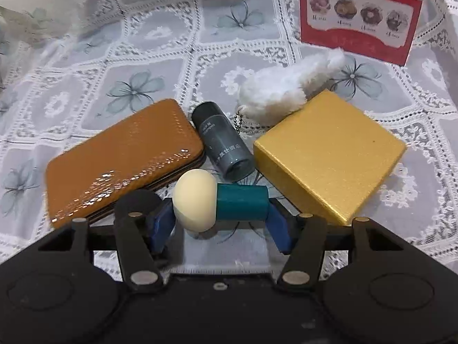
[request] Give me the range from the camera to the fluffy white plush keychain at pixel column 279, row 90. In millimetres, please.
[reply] 180 mm.
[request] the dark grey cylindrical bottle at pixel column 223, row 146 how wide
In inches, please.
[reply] 1.1 in.
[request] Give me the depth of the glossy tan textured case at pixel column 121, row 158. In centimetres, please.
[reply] 20.3 cm.
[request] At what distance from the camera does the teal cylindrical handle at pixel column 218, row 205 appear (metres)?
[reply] 0.129 m.
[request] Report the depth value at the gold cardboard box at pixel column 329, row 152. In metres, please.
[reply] 0.163 m.
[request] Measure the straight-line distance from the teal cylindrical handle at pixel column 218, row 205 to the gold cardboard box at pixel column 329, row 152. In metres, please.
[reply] 0.084 m.
